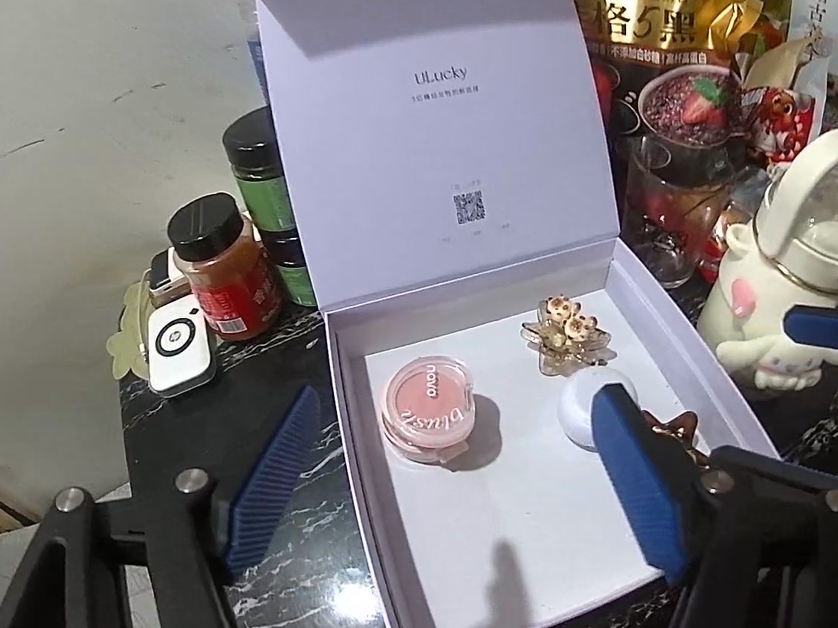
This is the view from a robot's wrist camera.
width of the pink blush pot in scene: 0.054 m.
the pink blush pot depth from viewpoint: 0.250 m.
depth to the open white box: 0.270 m.
